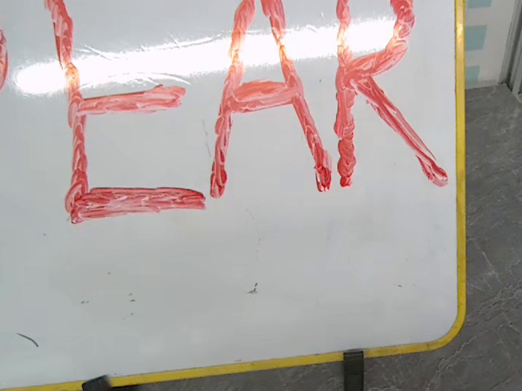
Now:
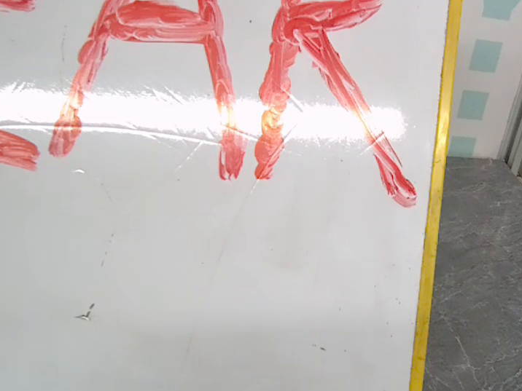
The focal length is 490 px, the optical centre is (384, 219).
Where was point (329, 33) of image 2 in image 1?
[374, 76]
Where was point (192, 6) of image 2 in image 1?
[280, 79]
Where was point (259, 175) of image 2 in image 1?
[343, 184]
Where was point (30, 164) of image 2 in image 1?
[201, 205]
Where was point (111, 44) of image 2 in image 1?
[233, 117]
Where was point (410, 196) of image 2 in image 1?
[443, 179]
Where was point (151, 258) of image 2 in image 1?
[285, 250]
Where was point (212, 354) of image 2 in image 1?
[333, 301]
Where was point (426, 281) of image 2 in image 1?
[460, 232]
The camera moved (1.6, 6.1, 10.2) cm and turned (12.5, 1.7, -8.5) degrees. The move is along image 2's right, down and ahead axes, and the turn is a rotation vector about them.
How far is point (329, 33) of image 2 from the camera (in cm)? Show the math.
Same point in image 1: (374, 76)
Lens distortion: small, but non-square pixels can throw off triangulation
Estimated depth ≈ 21.7 cm
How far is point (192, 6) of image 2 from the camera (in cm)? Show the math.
Same point in image 1: (280, 79)
Lens distortion: small, but non-square pixels can throw off triangulation
Estimated depth ≈ 20.7 cm
